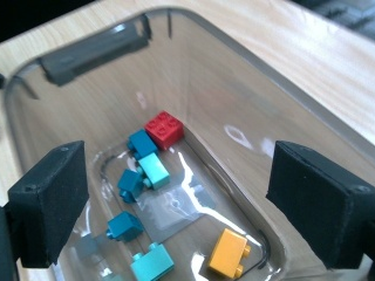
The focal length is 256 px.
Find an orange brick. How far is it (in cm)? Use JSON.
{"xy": [227, 251], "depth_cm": 19.6}
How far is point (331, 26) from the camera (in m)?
0.381
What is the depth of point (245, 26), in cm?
39.9
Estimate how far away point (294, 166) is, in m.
0.082
